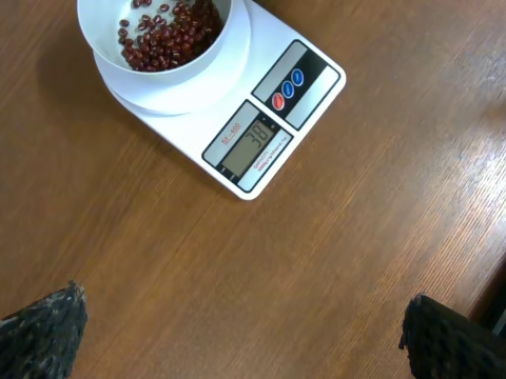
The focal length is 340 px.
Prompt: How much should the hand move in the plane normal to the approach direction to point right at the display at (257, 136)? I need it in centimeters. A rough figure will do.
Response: Shift 1 centimeter right and 2 centimeters down.

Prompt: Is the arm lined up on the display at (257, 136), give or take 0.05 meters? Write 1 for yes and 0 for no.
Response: 1

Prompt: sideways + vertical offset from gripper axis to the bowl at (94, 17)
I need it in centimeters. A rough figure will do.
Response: Shift 13 centimeters left and 8 centimeters up.

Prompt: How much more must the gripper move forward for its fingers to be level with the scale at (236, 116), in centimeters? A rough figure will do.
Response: 24 centimeters from the fingertips.

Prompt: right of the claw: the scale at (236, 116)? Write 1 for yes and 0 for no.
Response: 0

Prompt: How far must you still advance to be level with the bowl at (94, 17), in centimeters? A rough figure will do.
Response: Approximately 24 centimeters.

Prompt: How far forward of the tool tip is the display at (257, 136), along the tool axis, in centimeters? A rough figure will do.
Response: Looks like 23 centimeters.

